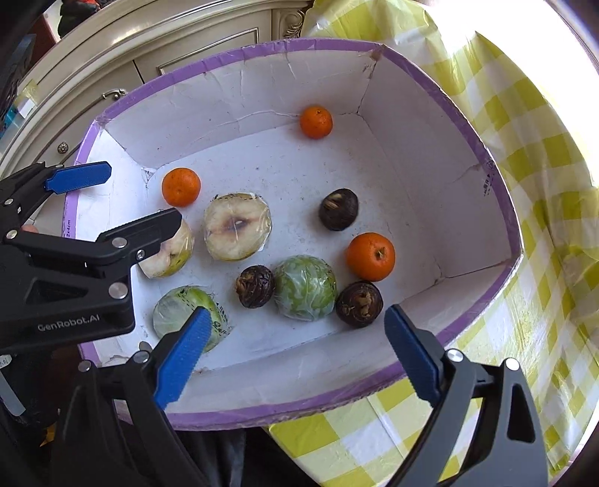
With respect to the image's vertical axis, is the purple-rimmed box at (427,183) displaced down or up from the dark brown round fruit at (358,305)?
up
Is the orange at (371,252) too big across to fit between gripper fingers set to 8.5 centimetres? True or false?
false
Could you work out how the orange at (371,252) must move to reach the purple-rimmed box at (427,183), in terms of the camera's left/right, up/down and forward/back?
right 7.4 centimetres, up 7.1 centimetres and forward 2.0 centimetres
